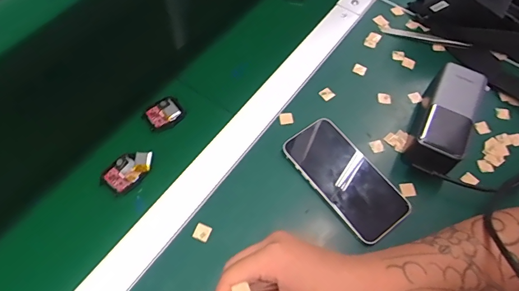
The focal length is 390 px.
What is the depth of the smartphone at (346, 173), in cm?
43.3
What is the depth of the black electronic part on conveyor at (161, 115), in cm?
46.8
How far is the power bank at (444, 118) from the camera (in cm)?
45.2
